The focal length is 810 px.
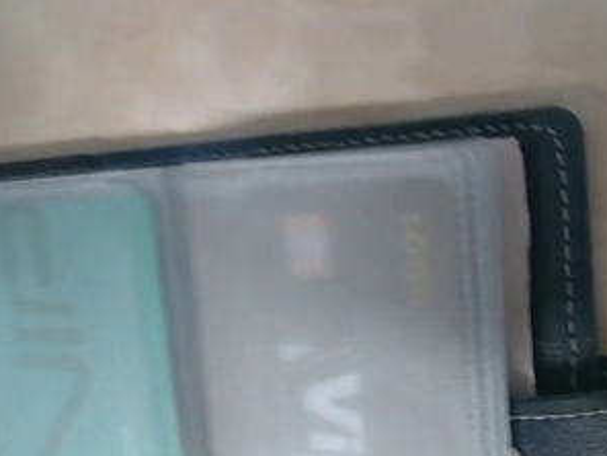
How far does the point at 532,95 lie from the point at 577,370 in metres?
0.045

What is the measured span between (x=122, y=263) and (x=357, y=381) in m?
0.054

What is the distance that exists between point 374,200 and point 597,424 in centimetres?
4.9

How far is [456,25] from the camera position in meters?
0.135

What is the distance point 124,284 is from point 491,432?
0.077m

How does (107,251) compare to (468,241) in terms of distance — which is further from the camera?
(107,251)

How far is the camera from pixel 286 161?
0.462 ft

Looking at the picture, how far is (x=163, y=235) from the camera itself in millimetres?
155

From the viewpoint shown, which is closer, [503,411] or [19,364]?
[503,411]

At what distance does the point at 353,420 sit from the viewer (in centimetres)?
13.8

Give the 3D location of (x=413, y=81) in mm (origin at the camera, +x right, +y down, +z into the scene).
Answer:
(19, -25, 139)

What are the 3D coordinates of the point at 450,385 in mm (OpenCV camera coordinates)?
(24, 25, 127)

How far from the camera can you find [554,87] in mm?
127

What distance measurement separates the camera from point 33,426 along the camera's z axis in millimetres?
178

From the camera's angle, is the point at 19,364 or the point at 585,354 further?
the point at 19,364

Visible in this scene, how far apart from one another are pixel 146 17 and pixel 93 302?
0.058 m

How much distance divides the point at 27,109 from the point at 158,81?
3.7 centimetres

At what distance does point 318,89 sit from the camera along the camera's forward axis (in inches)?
5.85

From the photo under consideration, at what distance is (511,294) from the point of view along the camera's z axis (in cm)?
12.3

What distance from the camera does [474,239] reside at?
0.123m

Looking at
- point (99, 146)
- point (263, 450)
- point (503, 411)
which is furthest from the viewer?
point (99, 146)

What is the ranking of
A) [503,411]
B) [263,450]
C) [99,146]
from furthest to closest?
[99,146] → [263,450] → [503,411]

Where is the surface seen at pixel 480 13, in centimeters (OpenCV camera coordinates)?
(2.9, -3.5, 13.2)
